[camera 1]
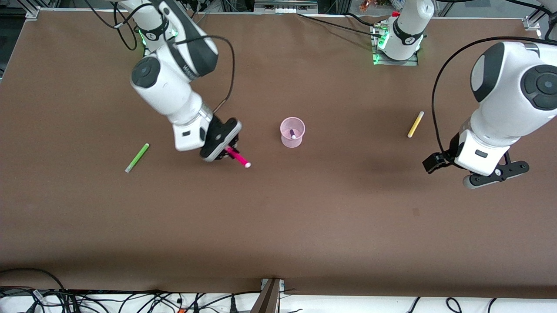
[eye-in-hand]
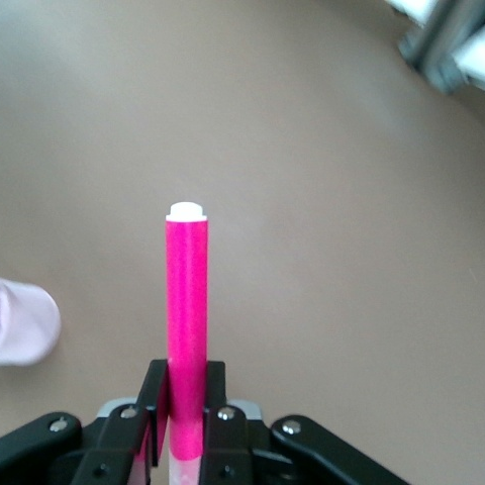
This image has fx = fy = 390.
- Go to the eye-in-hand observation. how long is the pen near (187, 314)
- 9.4 cm.
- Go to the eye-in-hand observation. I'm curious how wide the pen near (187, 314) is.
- 1.5 cm.
